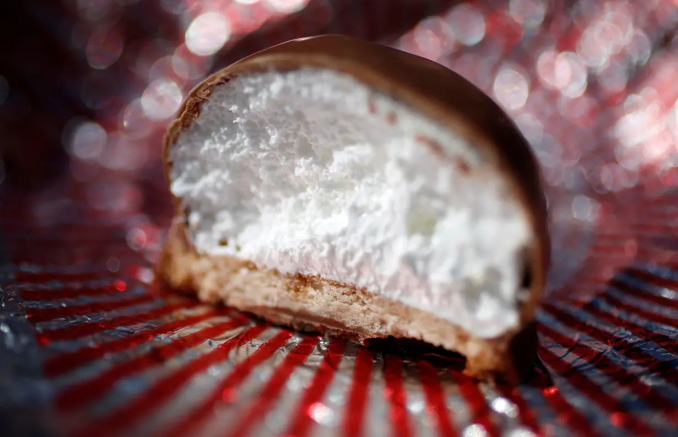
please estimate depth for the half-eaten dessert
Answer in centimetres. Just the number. 8.5
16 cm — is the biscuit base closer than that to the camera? Yes
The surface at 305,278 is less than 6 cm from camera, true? No
